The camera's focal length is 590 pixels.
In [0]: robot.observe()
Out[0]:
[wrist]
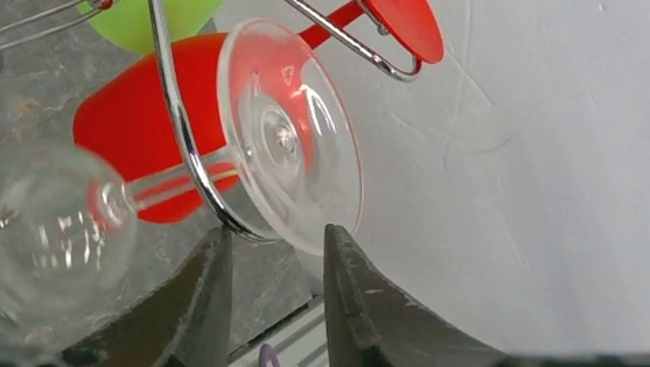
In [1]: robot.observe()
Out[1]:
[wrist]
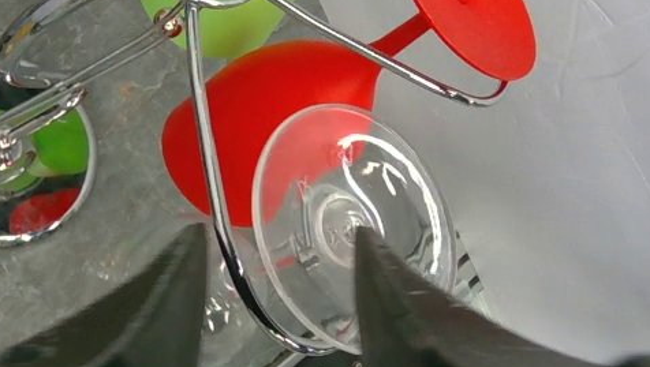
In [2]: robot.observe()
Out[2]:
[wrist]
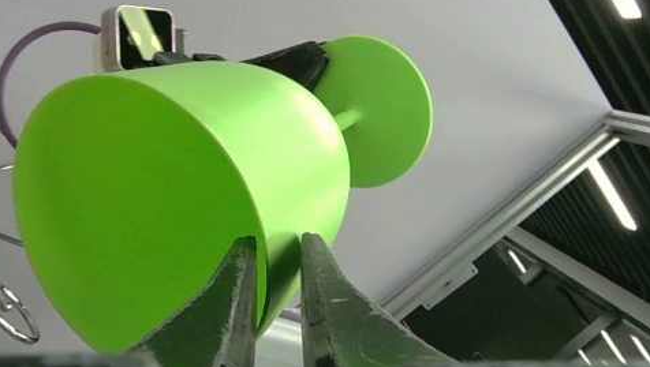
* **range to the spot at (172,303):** 16 centimeters
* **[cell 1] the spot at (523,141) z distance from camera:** 60 centimeters
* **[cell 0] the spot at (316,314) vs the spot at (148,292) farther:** the spot at (316,314)
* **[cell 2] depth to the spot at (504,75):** 86 centimeters
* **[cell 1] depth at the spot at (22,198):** 41 centimeters
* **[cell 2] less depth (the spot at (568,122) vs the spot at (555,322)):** the spot at (568,122)
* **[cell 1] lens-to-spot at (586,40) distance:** 52 centimeters
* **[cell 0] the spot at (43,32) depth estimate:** 47 centimeters
